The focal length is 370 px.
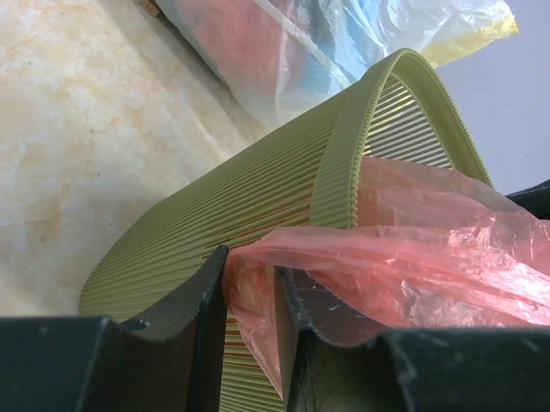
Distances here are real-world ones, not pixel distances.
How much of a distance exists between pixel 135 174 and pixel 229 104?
0.209 m

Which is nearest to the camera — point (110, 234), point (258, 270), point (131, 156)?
point (258, 270)

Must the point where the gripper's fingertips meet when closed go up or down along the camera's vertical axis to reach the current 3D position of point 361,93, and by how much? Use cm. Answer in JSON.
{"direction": "up", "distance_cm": 7.2}

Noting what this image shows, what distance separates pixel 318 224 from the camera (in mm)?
142

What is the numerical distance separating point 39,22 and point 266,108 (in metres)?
0.274

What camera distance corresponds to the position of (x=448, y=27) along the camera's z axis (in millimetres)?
459

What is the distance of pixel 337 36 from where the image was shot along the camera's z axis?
41.8 cm

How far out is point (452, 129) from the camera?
0.960 feet

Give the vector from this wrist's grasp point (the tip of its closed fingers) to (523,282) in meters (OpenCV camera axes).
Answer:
(0.107, 0.011, 0.002)

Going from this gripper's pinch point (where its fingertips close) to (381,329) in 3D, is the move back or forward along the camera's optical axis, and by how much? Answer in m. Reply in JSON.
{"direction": "back", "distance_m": 0.073}

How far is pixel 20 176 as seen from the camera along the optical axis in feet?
1.048

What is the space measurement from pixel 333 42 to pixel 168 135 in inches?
8.79

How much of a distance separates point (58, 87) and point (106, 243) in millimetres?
167

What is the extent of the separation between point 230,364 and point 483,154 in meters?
0.723

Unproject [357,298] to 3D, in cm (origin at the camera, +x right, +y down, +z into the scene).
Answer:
(2.8, 3.1, 12.8)

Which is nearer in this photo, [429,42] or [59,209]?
[59,209]

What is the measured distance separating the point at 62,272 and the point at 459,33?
51.7 centimetres

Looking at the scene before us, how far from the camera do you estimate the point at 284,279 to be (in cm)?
11.0

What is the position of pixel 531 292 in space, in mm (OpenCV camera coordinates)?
(100, 34, 151)

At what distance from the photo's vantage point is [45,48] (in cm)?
36.4

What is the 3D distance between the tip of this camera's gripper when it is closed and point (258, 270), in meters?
0.020

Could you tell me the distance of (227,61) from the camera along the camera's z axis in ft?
1.516

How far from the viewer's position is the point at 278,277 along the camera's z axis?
11.6 centimetres

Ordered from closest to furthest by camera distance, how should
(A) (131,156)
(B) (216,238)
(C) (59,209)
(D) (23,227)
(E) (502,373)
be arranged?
(E) (502,373)
(B) (216,238)
(D) (23,227)
(C) (59,209)
(A) (131,156)

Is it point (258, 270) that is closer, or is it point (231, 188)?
point (258, 270)

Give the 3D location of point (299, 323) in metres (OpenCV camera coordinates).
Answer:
(0.005, 0.025, 0.079)

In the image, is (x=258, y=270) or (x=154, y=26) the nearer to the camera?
(x=258, y=270)
